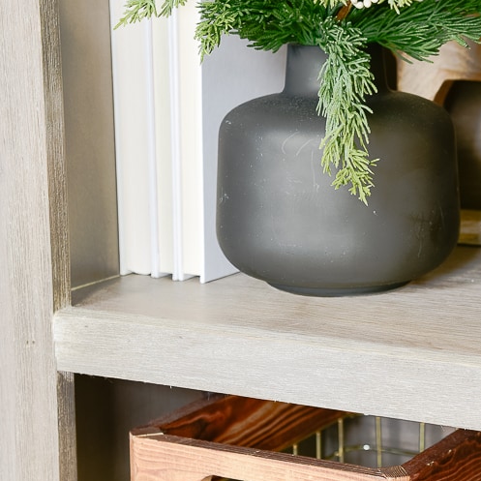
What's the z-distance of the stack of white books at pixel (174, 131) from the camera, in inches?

That's 55.2 inches.

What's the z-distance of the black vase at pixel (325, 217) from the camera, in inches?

That's 50.8 inches.

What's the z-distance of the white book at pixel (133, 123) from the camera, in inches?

That's 55.2 inches.

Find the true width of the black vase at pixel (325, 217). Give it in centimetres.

About 19.1 centimetres.

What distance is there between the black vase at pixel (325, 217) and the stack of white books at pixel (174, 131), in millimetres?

My estimate is 182 millimetres.

